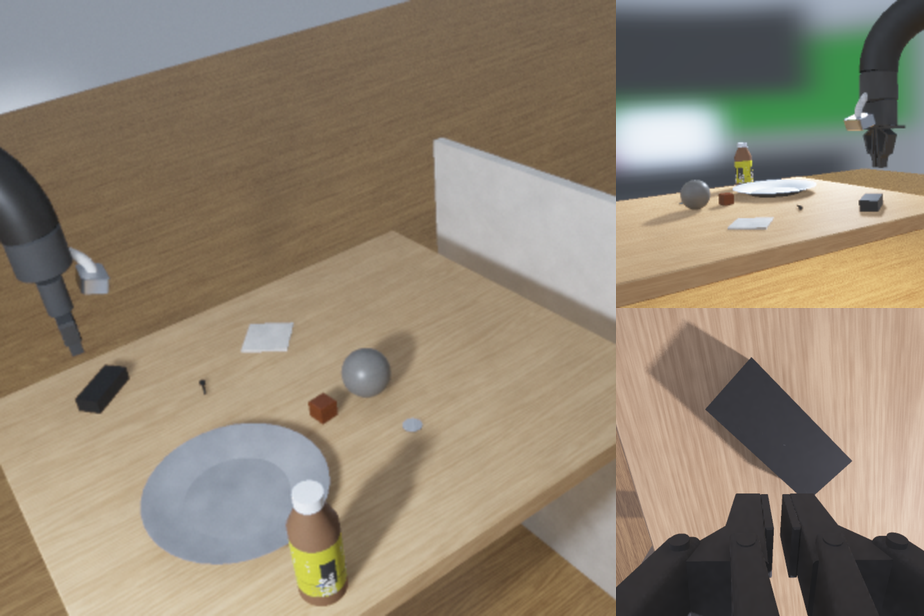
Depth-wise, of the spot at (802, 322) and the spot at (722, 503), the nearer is the spot at (802, 322).
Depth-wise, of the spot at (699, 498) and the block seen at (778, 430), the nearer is the block seen at (778, 430).
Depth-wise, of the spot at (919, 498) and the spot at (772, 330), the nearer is the spot at (772, 330).
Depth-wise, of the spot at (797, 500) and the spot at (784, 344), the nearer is the spot at (797, 500).
